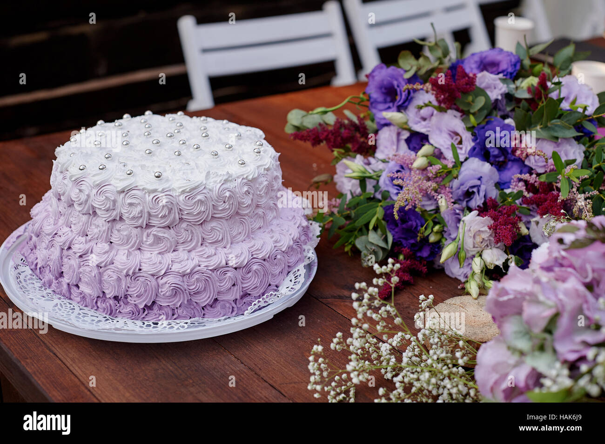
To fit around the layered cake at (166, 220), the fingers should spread 27.5 cm.
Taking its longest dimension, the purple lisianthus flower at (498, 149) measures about 7.0 cm.
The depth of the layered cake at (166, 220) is 90.1 cm.
